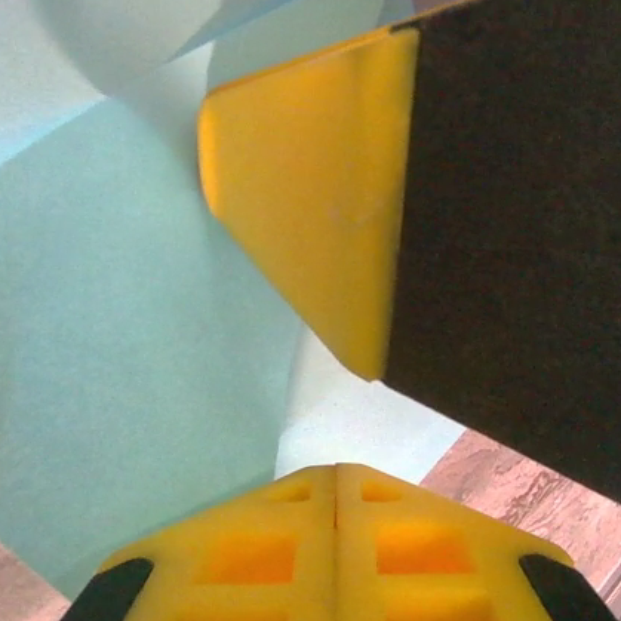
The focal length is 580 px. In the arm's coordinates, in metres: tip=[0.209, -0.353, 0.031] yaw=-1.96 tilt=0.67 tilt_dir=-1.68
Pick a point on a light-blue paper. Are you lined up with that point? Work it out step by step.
Light-blue paper: at (60, 332)
Where the gripper would land if it went straight down: (274, 449)
Gap right in the image ≈ -0.034 m
Gap up in the image ≈ 0.032 m
Image right, in the arm's axes = (cos(yaw), sin(yaw)) = (cos(-1.96), sin(-1.96)) = (-0.379, -0.925)
Image up, in the arm's axes = (-sin(yaw), cos(yaw)) = (0.925, -0.379)
Move = gap right · image right + gap up · image up = -0.034 · (-0.379, -0.925) + 0.032 · (0.925, -0.379) = (0.042, 0.019) m
Target = tip + move = (0.209, -0.353) + (0.042, 0.019) = (0.251, -0.334) m
Distance to move = √(0.042² + 0.019²) = 0.046 m
Lined up (within 0.02 m)? 0.046 ≥ 0.02, so no
